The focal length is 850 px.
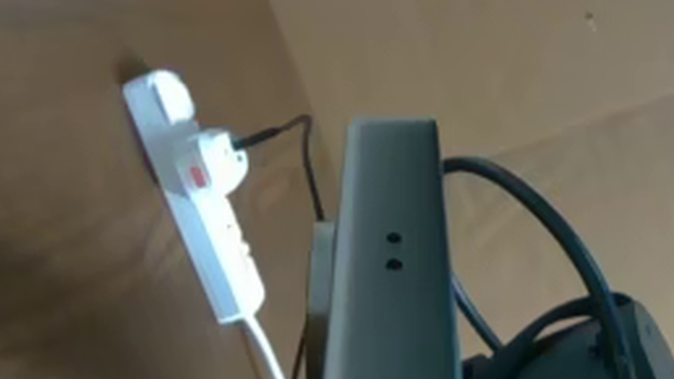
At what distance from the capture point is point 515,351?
29.2cm

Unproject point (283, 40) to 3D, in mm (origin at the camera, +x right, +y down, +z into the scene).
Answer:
(-66, -189, 1083)

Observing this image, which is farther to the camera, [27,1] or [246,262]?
[246,262]

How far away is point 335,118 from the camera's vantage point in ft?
3.548

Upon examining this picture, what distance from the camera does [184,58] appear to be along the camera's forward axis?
800 millimetres

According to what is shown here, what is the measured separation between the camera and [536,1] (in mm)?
979

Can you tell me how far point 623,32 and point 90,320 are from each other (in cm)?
68.9

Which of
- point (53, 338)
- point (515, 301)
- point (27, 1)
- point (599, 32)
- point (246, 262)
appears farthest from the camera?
point (515, 301)

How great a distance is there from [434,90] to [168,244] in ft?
1.568

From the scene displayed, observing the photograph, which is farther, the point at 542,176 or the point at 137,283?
the point at 542,176

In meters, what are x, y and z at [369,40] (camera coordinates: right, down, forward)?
(0.042, -0.184, 1.049)

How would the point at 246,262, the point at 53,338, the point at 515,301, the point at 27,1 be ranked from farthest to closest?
the point at 515,301
the point at 246,262
the point at 27,1
the point at 53,338

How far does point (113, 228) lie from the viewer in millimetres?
600

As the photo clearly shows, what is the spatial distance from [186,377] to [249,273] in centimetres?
11.8

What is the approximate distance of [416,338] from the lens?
8.9 centimetres

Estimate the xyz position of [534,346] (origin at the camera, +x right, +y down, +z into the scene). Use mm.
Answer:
(68, 54, 288)

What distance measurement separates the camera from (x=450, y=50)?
3.345 ft

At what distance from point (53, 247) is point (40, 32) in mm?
159

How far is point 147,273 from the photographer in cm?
62.3

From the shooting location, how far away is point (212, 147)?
655mm

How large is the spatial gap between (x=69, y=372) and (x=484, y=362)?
29.6cm

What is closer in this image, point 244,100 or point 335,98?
point 244,100

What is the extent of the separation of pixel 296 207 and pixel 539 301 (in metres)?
0.326
